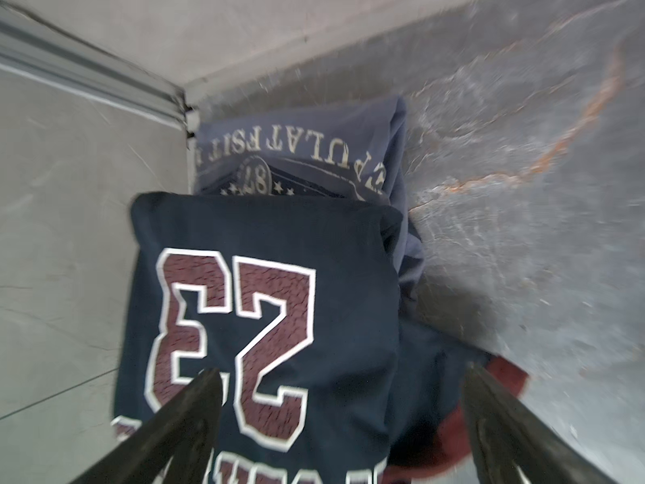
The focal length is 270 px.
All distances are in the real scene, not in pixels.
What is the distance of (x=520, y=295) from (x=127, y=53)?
38.5 cm

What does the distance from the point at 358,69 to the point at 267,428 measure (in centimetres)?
25.2

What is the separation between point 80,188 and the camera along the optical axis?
0.280m

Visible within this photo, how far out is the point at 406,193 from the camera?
0.200 metres

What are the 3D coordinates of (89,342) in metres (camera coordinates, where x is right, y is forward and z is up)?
(-0.229, 0.286, -0.092)

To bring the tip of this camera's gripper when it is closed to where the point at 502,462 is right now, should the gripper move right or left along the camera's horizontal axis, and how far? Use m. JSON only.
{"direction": "right", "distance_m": 0.046}

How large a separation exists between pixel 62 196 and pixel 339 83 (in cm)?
27.4

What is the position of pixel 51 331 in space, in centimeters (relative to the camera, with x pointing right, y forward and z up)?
(-24.3, 26.3, -7.5)

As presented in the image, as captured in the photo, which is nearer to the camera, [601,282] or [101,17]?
[601,282]

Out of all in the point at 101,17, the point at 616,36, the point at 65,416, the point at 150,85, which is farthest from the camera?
the point at 150,85

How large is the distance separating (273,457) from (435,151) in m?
0.219

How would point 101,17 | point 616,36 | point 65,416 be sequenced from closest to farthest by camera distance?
point 616,36 → point 101,17 → point 65,416

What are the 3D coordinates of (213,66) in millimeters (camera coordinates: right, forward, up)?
(-110, 280, 167)

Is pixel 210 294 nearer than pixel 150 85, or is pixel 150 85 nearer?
pixel 210 294

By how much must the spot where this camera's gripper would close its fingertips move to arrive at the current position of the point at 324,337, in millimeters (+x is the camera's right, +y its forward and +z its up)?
(-4, 65, -4)

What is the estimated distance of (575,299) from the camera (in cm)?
15.6

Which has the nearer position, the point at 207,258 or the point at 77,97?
the point at 207,258

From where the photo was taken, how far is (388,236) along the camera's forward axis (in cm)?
16.6

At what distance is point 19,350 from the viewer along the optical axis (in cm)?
24.5

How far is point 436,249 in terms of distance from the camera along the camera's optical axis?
0.634 feet

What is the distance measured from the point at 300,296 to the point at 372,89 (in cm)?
15.9

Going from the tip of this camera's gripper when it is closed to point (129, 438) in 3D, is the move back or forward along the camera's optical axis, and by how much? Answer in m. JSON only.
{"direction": "back", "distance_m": 0.028}

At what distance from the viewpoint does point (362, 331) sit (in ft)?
0.506

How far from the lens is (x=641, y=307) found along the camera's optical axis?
0.142 m

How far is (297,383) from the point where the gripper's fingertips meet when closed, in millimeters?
84

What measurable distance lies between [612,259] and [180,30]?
351mm

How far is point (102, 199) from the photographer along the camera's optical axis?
0.967 ft
